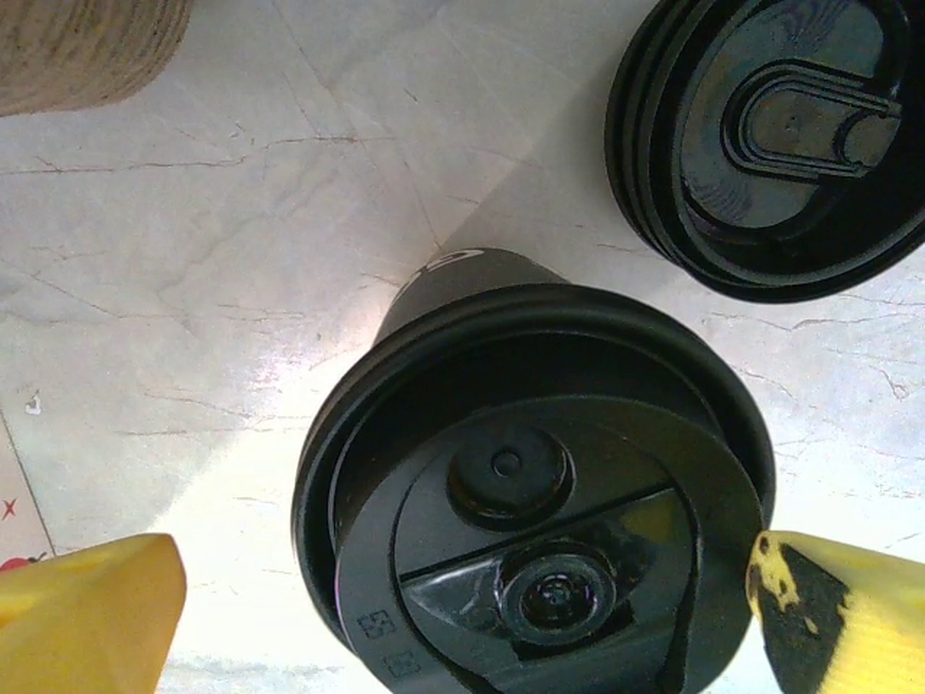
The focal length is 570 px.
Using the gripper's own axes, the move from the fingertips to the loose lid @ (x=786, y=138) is 8.7 cm to the right, 5.6 cm up and 9.4 cm forward.
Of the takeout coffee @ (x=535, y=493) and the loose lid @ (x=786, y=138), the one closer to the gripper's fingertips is the takeout coffee.
